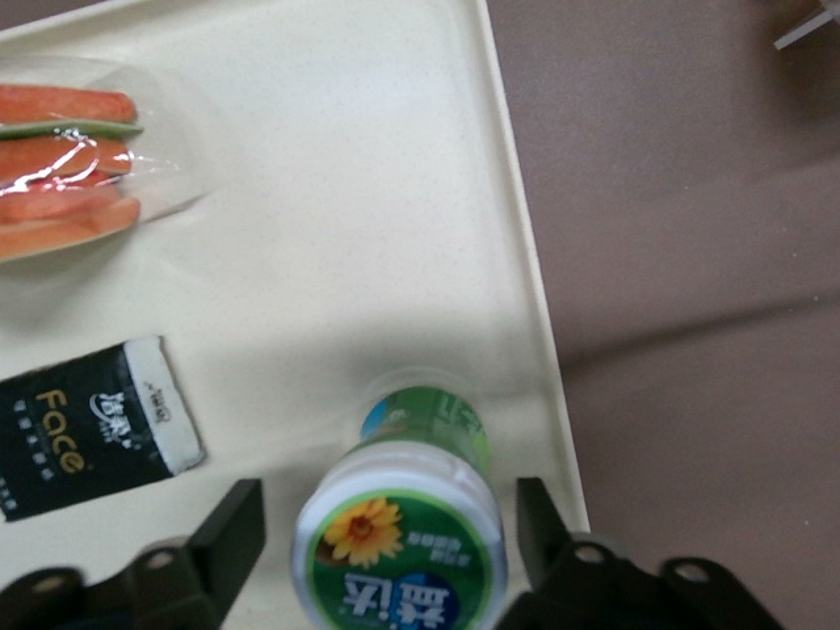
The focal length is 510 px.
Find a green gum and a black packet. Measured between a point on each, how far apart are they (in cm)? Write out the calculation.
Green gum: at (406, 530), depth ≈ 12.1 cm
Black packet: at (93, 428), depth ≈ 18.3 cm
Difference across the image ≈ 11.7 cm
Depth difference = 18.3 - 12.1 = 6.2 cm
Distance = √(difference across the image² + depth difference²) = √(11.7² + 6.2²) = 13.2 cm
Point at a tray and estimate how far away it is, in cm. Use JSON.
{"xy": [394, 196], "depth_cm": 19.3}
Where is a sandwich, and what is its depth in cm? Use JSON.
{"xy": [74, 166], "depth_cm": 17.3}
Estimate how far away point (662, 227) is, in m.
0.19
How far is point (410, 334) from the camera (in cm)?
19.9
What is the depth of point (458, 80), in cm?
18.5
